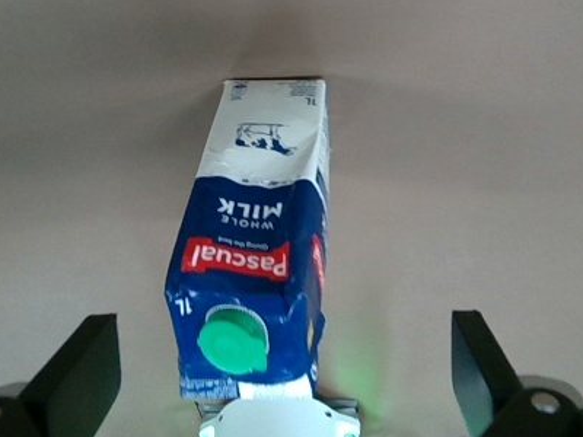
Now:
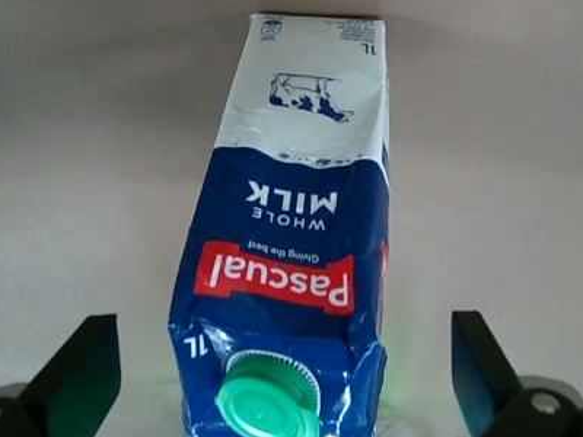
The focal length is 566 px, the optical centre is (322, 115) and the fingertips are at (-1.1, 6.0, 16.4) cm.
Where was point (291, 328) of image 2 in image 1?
[246, 289]
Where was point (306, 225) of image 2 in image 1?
[260, 225]
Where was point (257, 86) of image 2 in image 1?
[227, 133]
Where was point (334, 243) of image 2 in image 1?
[278, 236]
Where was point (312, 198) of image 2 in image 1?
[264, 208]
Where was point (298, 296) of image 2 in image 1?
[252, 270]
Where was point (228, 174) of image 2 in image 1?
[204, 194]
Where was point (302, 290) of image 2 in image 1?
[255, 267]
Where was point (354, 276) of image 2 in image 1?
[290, 255]
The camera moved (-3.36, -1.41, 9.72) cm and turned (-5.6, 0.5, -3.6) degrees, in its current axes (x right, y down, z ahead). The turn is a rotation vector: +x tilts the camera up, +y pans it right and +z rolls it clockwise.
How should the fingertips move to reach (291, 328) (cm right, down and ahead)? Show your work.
Match in image 1: (246, 289)
Lens distortion: small
Without the rotation = (246, 289) rotated by (5.6, -0.5, 3.6) degrees = (234, 225)
Disparity in y = 225 - 328 = -103 px
Pixels from centre = 225 - 115 = 110 px
Depth = (focal length * move down - pixels from centre * move ahead) / disparity = (566 * (-1.41) - 110 * 9.72) / (-103) = (-798.06 - 1069.2) / (-103) = -1867.26 / (-103) = 18.1 cm
Right of the camera = (x - centre x) * depth / focal length = (291 - 322) * 18.1 / 566 = -1.0 cm
Down from the camera = (y - centre y) * depth / focal length = (328 - 115) * 18.1 / 566 = 6.8 cm
Offset = (right, down, depth) - fingertips = (-1.0, 6.8, 18.1) - (-1.1, 6.0, 16.4) = (0.1, 0.8, 1.7) cm
Is that point where the fingertips would close? no
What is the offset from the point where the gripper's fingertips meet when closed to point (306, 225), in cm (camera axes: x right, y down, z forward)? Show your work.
Match in image 1: (260, 225)
Lens distortion: small
Without the rotation = (260, 225) rotated by (5.6, -0.5, 3.6) degrees = (251, 164)
Disparity in y = 164 - 225 = -61 px
Pixels from centre = 164 - 115 = 49 px
Depth = (focal length * move down - pixels from centre * move ahead) / disparity = (566 * (-1.41) - 49 * 9.72) / (-61) = (-798.06 - 476.28) / (-61) = -1274.34 / (-61) = 20.9 cm
Right of the camera = (x - centre x) * depth / focal length = (306 - 322) * 20.9 / 566 = -0.6 cm
Down from the camera = (y - centre y) * depth / focal length = (225 - 115) * 20.9 / 566 = 4.1 cm
Offset = (right, down, depth) - fingertips = (-0.6, 4.1, 20.9) - (-1.1, 6.0, 16.4) = (0.5, -1.9, 4.5) cm
Is that point where the fingertips would close? no
